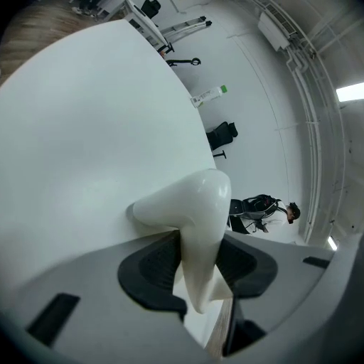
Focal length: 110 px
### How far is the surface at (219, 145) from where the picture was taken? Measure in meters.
I'd say 2.227 m.

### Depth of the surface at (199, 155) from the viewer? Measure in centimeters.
Close to 36.6 cm.

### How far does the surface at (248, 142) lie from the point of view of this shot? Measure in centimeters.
Approximately 208.7 cm.

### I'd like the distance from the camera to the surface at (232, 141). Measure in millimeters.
Approximately 2156 mm.

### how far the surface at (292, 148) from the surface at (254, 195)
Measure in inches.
I get 61.0 in.

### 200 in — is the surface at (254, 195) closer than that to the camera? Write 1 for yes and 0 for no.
1

